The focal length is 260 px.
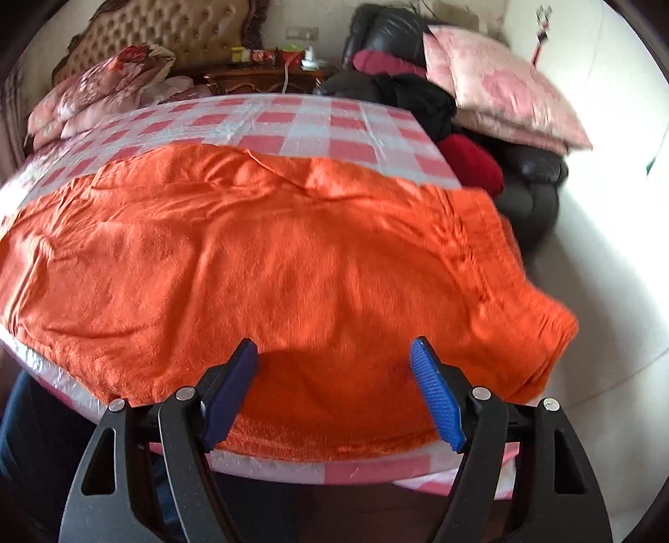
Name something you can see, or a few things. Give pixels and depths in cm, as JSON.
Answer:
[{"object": "red-and-white checked cloth", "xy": [327, 125], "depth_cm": 32.8}, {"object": "pink pillow", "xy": [501, 92], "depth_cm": 46.5}]

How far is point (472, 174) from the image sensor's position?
1.710 feet

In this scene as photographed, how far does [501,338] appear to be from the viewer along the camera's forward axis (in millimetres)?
142

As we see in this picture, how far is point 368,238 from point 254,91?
1.075 m

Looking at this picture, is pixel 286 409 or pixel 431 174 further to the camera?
pixel 431 174

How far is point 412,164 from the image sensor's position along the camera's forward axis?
284mm

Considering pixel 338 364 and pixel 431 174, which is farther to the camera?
pixel 431 174

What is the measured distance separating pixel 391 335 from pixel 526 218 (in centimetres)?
77.9

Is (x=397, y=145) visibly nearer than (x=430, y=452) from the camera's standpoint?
No

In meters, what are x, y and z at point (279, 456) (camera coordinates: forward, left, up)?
(0.101, 0.027, -0.085)

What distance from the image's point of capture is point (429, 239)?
196 millimetres

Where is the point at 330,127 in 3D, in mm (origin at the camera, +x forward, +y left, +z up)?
(324, 8, 215)

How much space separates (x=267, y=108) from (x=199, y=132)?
135 mm

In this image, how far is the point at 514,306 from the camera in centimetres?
15.2

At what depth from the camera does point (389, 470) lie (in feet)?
0.340

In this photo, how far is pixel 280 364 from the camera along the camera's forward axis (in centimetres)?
12.6

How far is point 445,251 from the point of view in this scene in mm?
189

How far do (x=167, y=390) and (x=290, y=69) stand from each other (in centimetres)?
118.5
